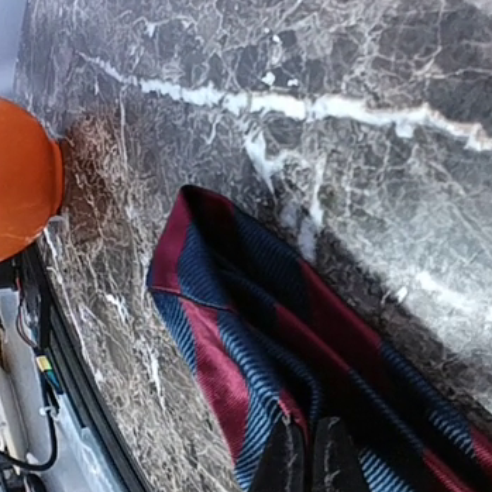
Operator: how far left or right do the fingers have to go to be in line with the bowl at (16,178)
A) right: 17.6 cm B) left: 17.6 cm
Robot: B
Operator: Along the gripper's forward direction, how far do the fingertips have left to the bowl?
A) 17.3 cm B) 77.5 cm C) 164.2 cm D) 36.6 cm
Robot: A
